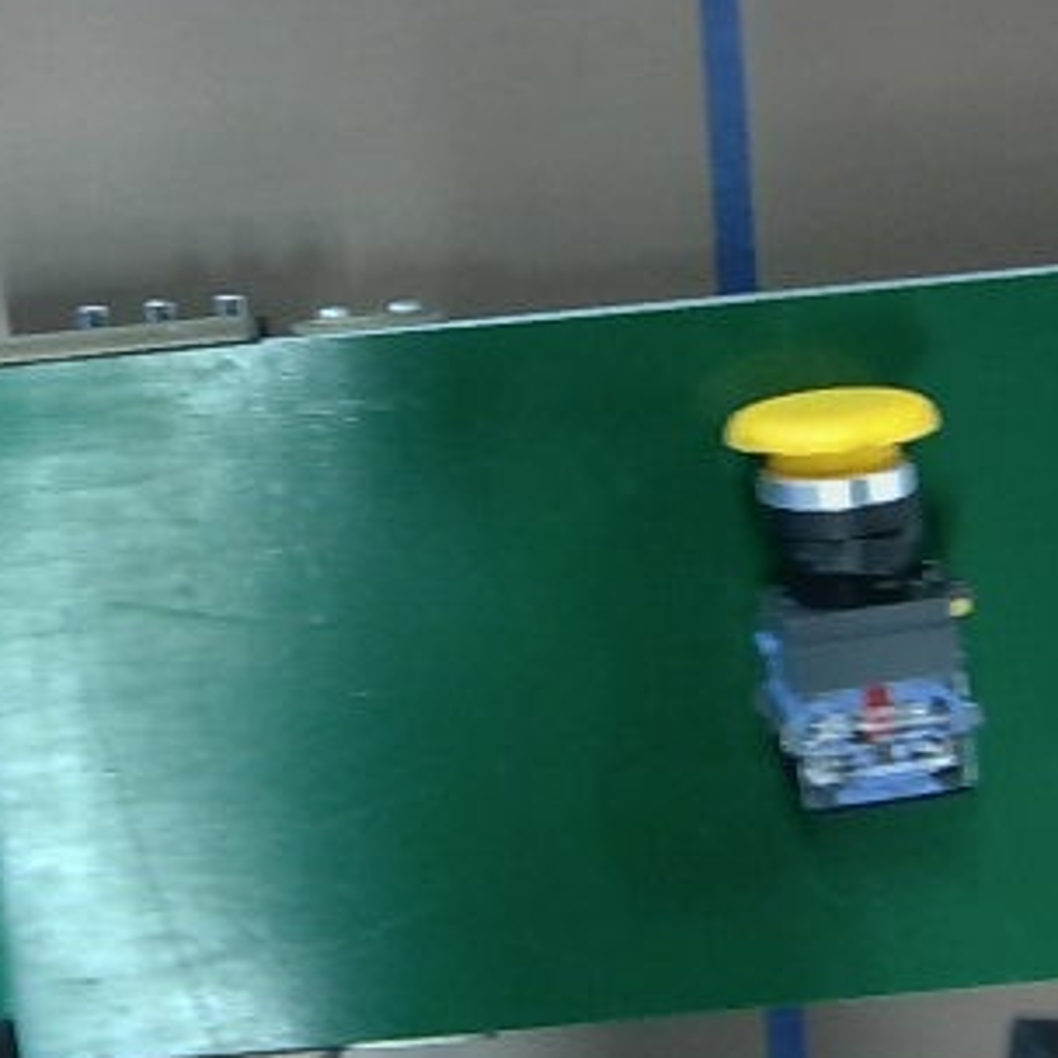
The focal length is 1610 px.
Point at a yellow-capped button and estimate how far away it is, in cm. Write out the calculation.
Pixel: (847, 429)
Opposite edges: (725, 431), (930, 431)
Span in pixels = 930 − 725 = 205 px
Real span ≈ 4.0 cm
Distance = focal length × real span / span in pixels = 1610 × 4.0 / 205 = 31.4 cm
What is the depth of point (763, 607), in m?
0.336
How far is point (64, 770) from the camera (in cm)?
34.1
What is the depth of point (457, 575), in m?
0.337
